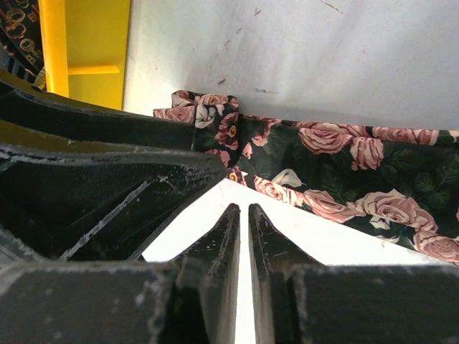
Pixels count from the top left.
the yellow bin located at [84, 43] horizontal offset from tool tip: Left by 11.2 centimeters.
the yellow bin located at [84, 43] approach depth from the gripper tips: 12.7 centimeters.
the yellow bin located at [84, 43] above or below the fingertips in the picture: Above.
